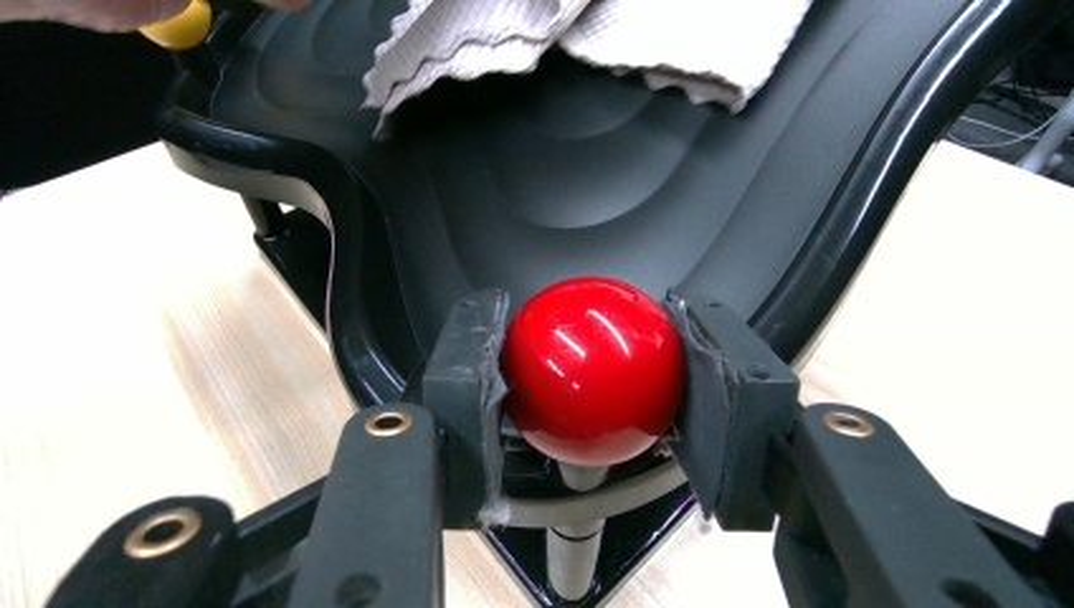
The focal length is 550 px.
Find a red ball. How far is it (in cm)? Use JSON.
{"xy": [593, 361], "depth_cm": 8.5}
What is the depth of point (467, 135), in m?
0.181
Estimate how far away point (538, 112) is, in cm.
17.2
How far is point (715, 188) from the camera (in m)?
0.143
